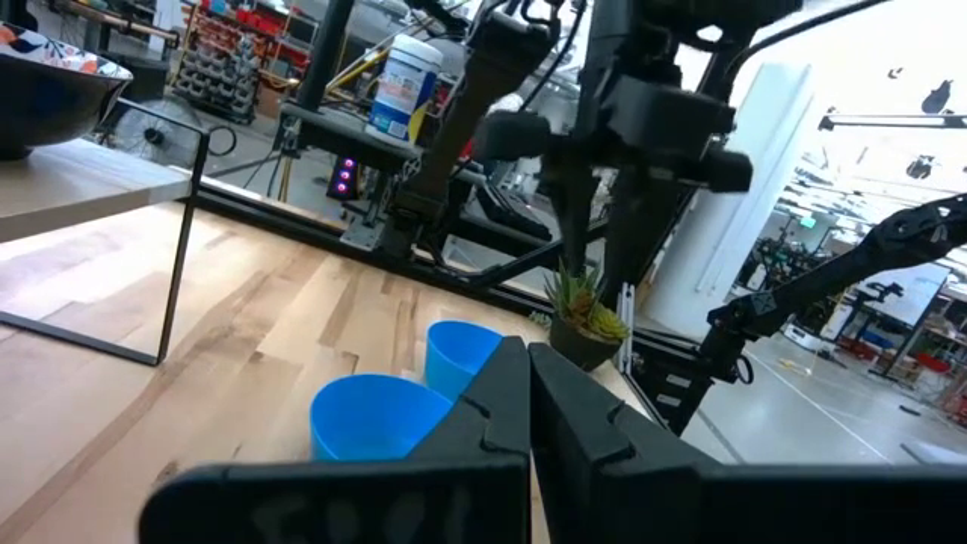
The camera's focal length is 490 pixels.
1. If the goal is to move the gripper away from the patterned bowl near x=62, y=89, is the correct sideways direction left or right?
Right
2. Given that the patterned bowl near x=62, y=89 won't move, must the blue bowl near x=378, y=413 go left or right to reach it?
Left
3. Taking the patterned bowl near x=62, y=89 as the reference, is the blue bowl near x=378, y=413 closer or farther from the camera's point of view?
Farther
